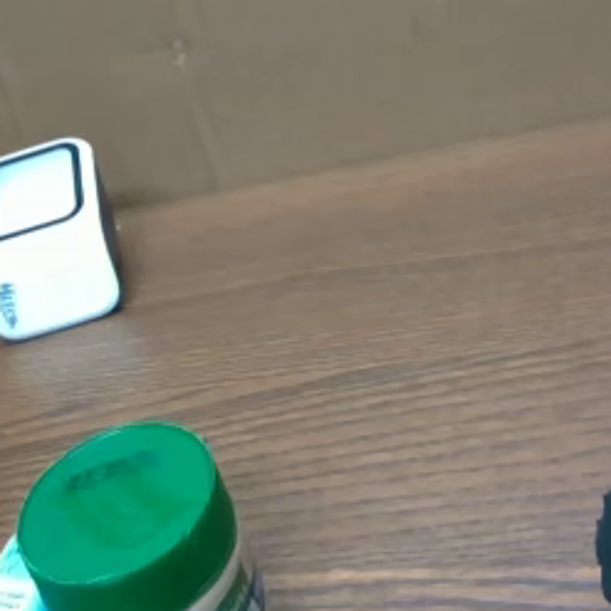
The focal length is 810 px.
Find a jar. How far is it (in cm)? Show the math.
Location: (129, 535)
Endpoints: (44, 605), (238, 529)
Size in the image = sqrt((238 - 44)**2 + (605 - 529)**2) = 208 px
Real size ~ 6.1 cm
Distance = focal length * real size / size in the image = 810 * 6.1 / 208 = 23.8 cm
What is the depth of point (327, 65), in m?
0.601
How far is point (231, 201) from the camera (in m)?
0.638
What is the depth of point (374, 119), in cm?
61.5
